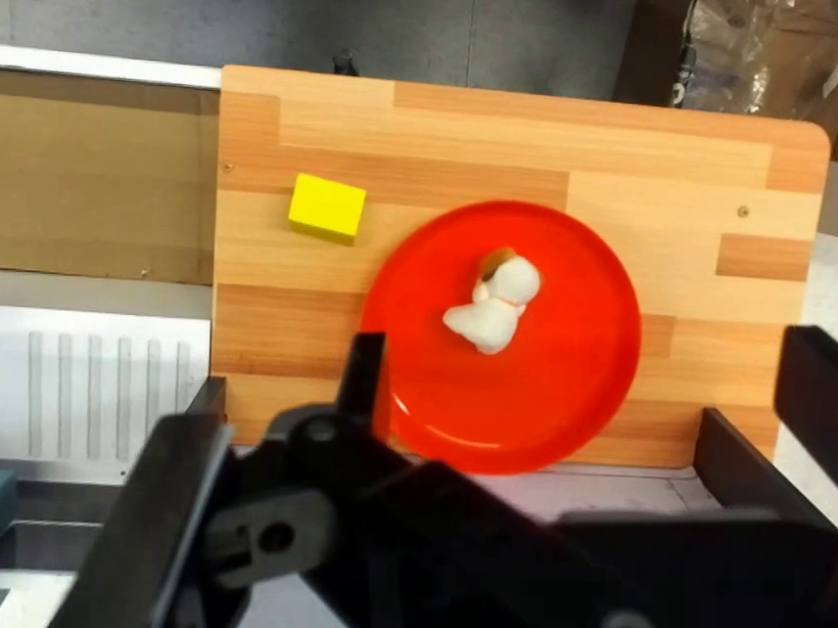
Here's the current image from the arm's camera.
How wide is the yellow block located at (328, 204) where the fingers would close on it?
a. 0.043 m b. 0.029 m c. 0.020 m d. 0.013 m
a
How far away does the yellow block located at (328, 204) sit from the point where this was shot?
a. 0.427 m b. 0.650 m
a
